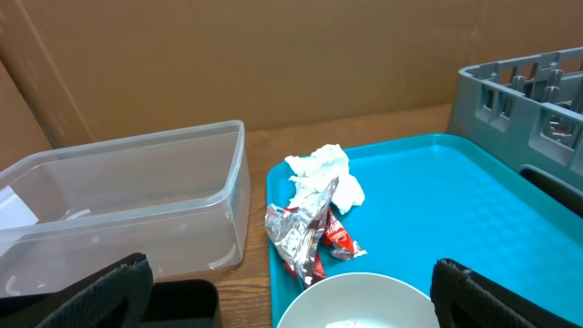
[request] In the end effector's frame, what displacement reaches the white plate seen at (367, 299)? Reply in plain English.
[reply] The white plate is 0.058 m right, 0.120 m down and 0.087 m forward.
